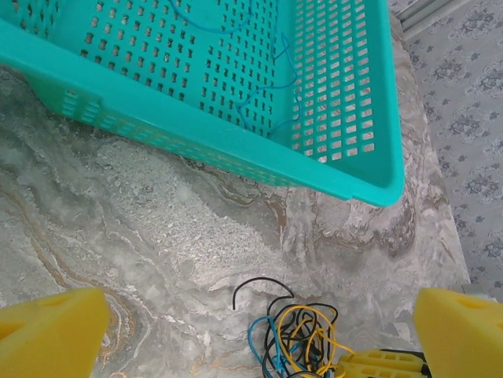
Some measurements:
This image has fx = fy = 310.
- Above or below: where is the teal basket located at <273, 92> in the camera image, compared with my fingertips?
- above
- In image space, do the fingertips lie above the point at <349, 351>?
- yes
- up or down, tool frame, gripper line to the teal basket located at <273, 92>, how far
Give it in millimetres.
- 25 millimeters up
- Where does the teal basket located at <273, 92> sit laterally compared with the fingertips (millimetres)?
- 14 millimeters right
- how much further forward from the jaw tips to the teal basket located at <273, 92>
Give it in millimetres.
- around 256 millimeters
